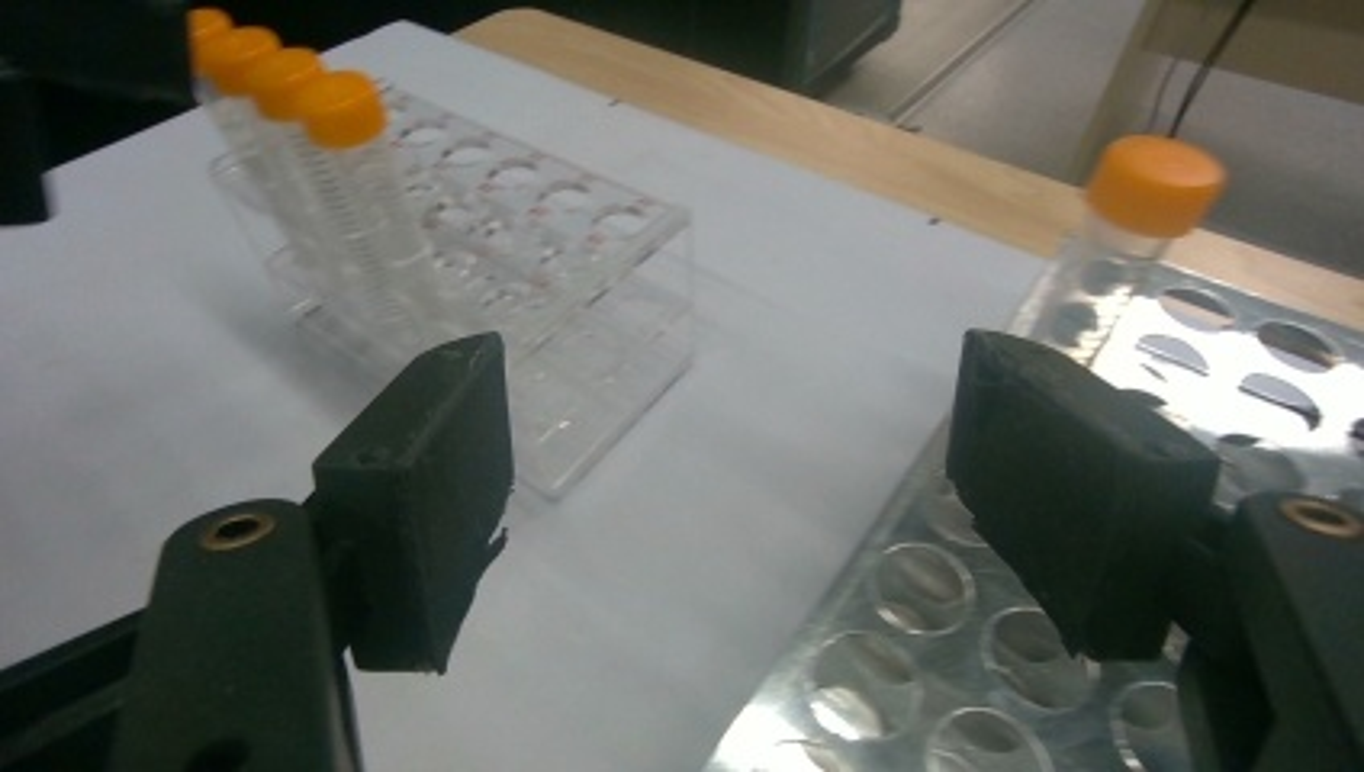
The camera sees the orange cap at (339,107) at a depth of 17 cm.
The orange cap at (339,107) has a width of 2 cm.
